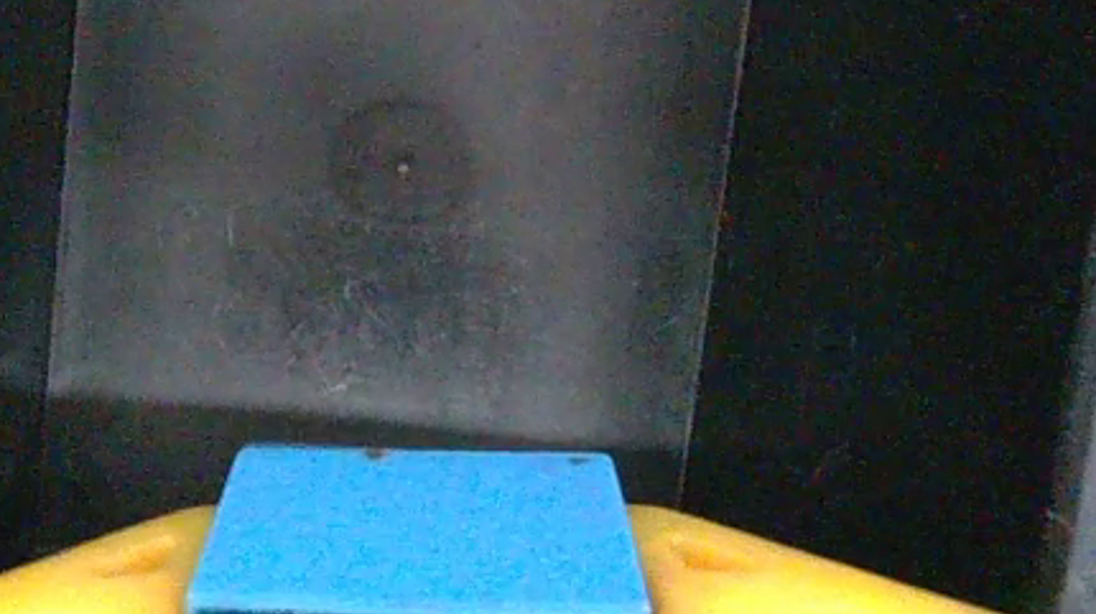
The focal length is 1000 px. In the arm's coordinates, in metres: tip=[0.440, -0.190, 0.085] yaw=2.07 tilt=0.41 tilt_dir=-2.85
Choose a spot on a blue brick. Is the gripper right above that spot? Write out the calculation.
Blue brick: pixel (419, 533)
Going straight down, the gripper lands at: (422, 562)
Error right in the image ≈ -0.002 m
Error up in the image ≈ 0.010 m
Image right, in the arm's axes = (cos(yaw), sin(yaw)) = (cos(2.07), sin(2.07)) = (-0.479, 0.878)
Image up, in the arm's axes = (-sin(yaw), cos(yaw)) = (-0.878, -0.479)
Move = error right × image right + error up × image up = -0.002 × (-0.479, 0.878) + 0.010 × (-0.878, -0.479) = (-0.008, -0.007) m
Target = tip + move = (0.440, -0.190) + (-0.008, -0.007) = (0.432, -0.197) m
Distance to move = √((-0.008)² + (-0.007)²) = 0.011 m
Lined up (within 0.02 m)? 0.011 < 0.02, so yes
